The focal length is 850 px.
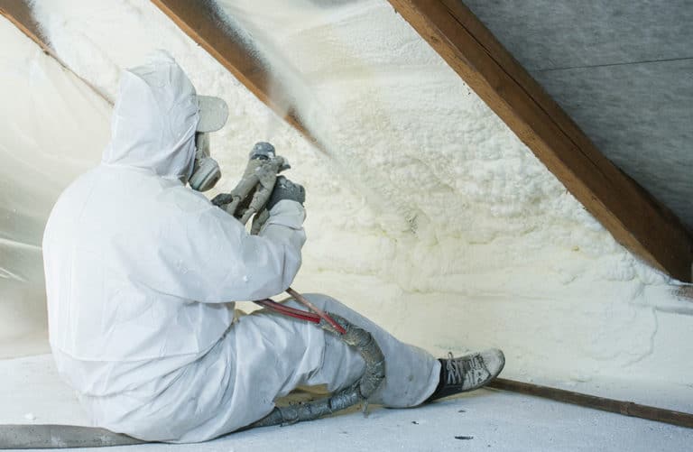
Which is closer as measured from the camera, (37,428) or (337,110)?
(37,428)

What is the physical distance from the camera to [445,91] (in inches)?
94.4

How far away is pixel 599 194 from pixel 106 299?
4.27 feet

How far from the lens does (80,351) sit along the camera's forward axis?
1.82 m

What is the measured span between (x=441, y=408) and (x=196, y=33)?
1.37m

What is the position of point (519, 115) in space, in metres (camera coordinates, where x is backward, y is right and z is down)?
(-2.06, 0.42, -0.27)

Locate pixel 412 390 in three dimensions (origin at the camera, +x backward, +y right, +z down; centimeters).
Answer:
(-218, 17, 42)

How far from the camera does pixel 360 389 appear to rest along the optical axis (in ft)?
6.86

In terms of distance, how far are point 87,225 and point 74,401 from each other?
727 mm

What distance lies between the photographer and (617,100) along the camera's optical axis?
2.05 metres

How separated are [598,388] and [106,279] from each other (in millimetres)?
1440

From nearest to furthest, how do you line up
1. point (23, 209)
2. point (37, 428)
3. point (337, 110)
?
point (37, 428), point (337, 110), point (23, 209)

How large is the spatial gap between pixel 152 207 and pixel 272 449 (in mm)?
585

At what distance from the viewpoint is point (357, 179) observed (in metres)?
3.04

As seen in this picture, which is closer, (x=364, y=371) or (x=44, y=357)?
(x=364, y=371)

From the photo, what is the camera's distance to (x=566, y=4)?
5.88ft

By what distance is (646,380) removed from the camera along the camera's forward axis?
2.51 meters

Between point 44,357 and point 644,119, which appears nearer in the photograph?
point 644,119

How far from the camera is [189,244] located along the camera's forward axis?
1800mm

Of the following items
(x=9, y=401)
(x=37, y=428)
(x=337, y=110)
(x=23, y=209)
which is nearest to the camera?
(x=37, y=428)

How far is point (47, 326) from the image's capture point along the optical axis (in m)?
3.17

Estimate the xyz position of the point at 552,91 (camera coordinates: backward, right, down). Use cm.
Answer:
(-215, 52, -34)

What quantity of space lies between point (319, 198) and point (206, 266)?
148 centimetres
